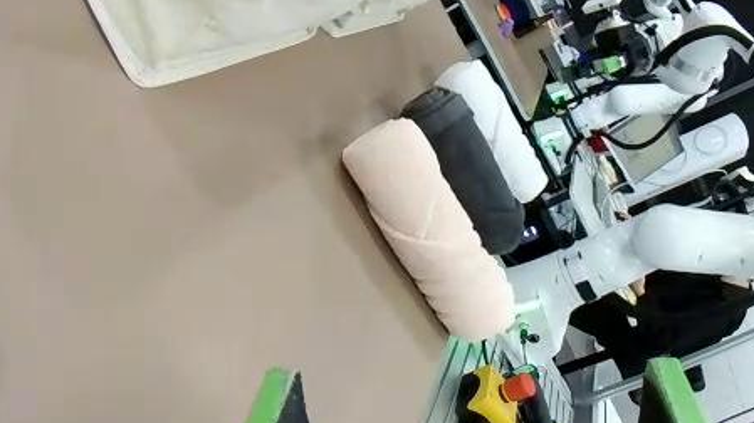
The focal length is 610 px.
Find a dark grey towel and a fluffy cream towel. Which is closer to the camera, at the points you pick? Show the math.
Dark grey towel: at (439, 109), depth ~ 65.8 cm
Fluffy cream towel: at (424, 222), depth ~ 51.9 cm
Depths: 51.9 < 65.8
Closer: fluffy cream towel
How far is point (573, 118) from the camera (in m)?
2.129
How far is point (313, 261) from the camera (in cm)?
43.2
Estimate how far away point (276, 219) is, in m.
0.413
